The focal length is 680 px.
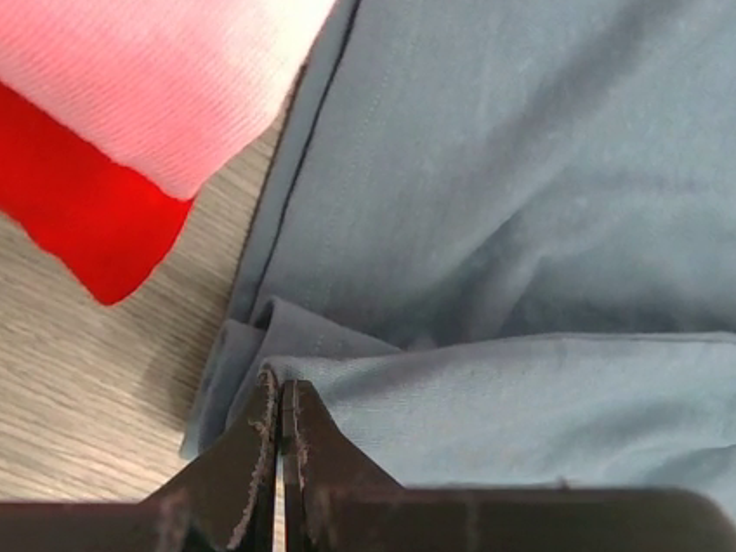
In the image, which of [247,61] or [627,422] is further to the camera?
[627,422]

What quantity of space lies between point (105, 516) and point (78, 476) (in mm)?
175

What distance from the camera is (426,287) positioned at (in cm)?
23.1

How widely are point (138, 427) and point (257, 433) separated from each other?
9.8cm

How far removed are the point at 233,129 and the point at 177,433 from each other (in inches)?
5.83

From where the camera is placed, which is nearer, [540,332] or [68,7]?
[68,7]

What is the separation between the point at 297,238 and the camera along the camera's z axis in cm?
20.6

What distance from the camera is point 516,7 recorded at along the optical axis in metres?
0.231

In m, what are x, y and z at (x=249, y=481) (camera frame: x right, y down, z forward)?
(-0.016, 0.027, 0.088)

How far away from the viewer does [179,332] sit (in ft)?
0.636

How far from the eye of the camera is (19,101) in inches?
2.93

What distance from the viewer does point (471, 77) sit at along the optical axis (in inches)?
8.96

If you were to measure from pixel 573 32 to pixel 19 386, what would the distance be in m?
0.211

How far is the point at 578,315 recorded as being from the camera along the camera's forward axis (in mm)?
269

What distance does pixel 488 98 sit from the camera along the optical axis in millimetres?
232

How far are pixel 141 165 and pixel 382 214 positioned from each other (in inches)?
5.85

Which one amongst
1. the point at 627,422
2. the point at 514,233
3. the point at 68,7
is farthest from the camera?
the point at 627,422

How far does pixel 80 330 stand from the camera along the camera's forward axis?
0.180m

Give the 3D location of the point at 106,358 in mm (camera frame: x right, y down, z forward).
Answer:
(-73, 23, 184)

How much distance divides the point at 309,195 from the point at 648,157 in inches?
5.61

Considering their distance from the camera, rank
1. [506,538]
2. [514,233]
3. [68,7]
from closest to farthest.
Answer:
1. [506,538]
2. [68,7]
3. [514,233]

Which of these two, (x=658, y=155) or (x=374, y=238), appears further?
(x=658, y=155)

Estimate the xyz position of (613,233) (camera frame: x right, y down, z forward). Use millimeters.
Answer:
(93, -16, 271)
